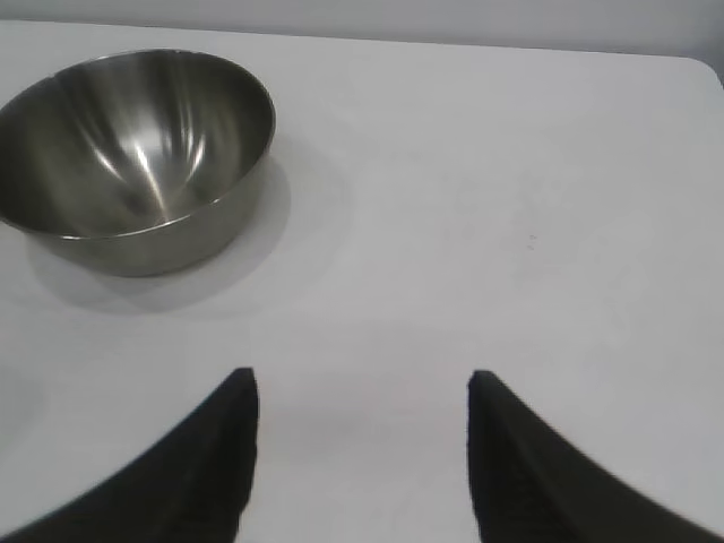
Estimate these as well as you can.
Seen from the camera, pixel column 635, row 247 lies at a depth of 17.3 in.
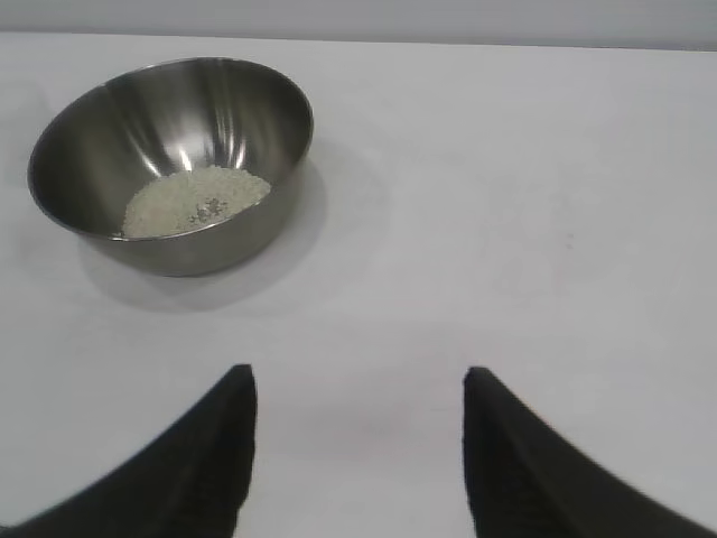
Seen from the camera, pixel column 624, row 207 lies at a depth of 18.1 in.
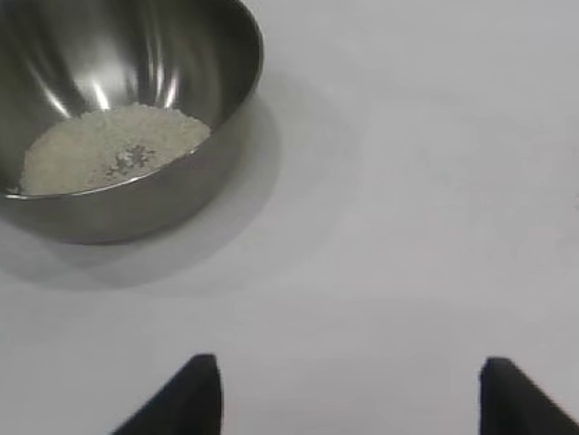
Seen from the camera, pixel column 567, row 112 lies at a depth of 19.0 in.
